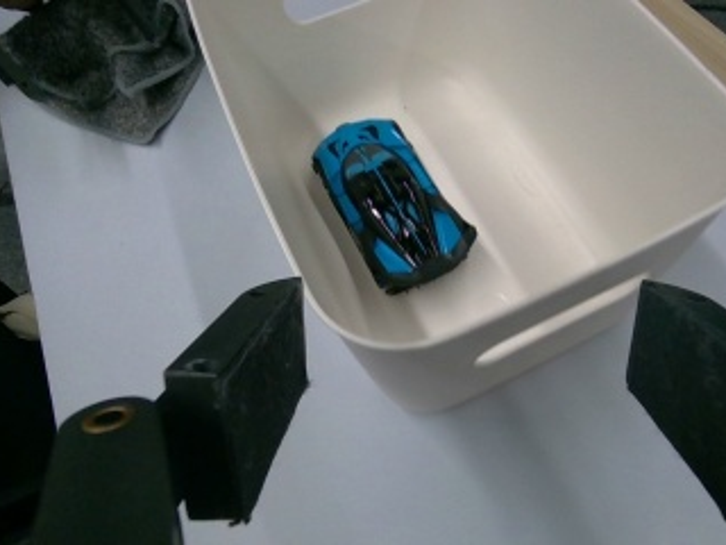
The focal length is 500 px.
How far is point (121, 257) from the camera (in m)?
0.354
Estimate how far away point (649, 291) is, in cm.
9.3
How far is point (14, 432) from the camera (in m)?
0.358
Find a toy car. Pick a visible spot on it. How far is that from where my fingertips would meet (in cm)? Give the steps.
Where the fingertips would meet: pixel (458, 301), depth ≈ 11.2 cm
Toy car: pixel (393, 205), depth ≈ 31.2 cm
Forward = object depth - fingertip depth = 31.2 - 11.2 = 20.0 cm
Right of the fingertips ≈ -2.5 cm
Down from the fingertips ≈ -4.9 cm
Total distance = √(forward² + right² + down²) = √(20.0² + (-2.5)² + (-4.9)²) = 20.7 cm
